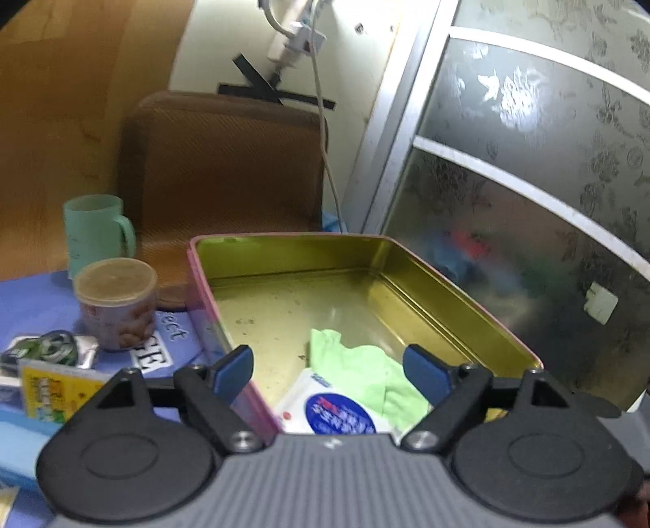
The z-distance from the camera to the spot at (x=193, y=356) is 10 inches.
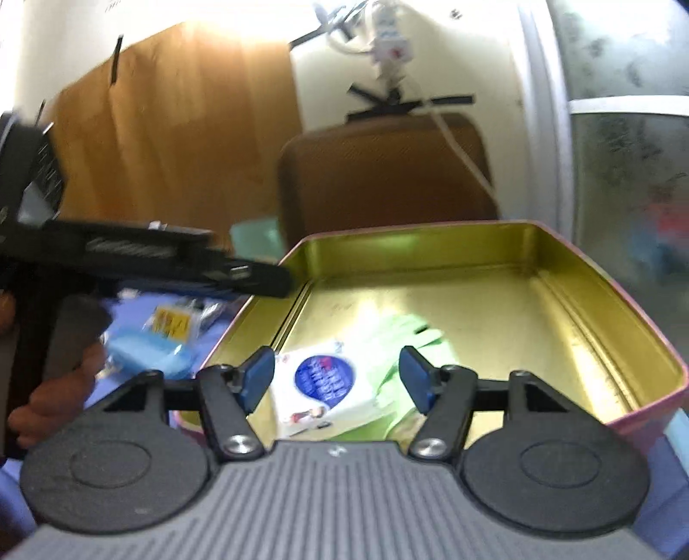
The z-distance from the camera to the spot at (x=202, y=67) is 19 inches.
